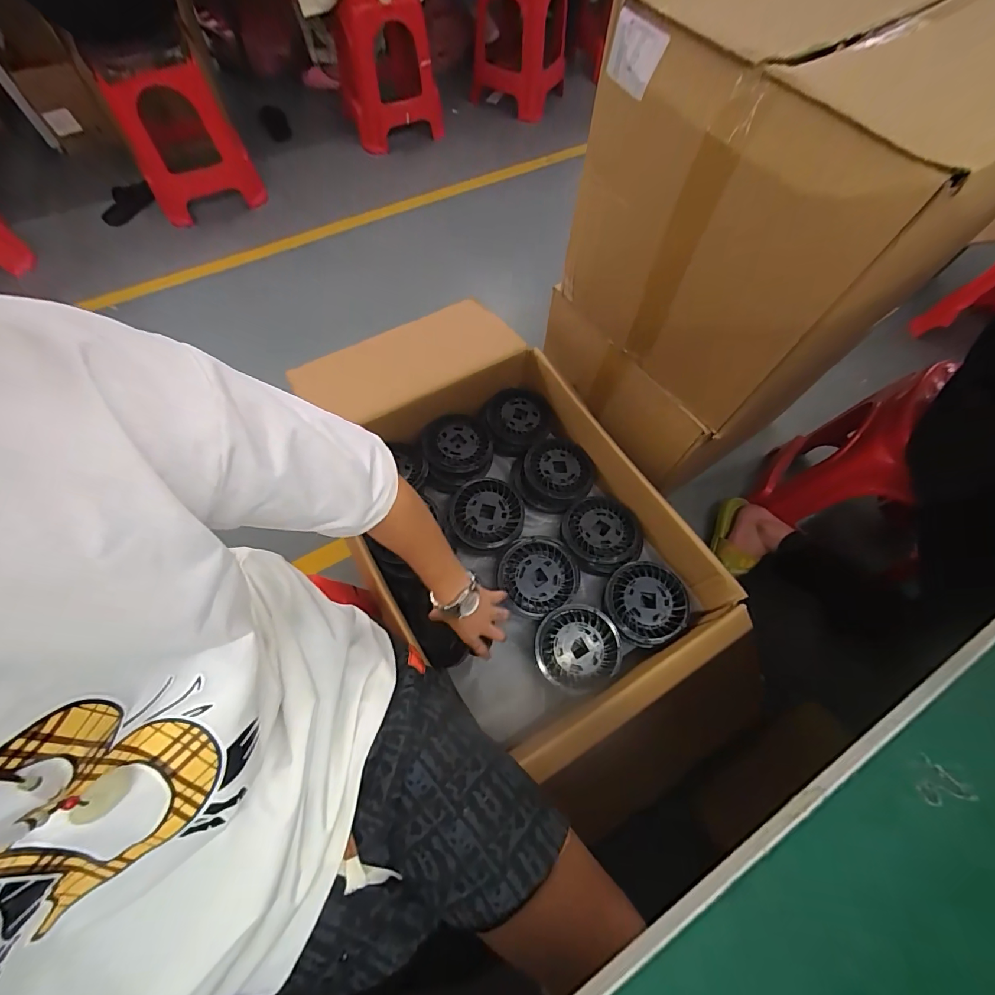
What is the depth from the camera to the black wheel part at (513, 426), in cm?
86.9
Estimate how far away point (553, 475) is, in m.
0.80
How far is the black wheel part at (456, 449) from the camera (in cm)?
83.5
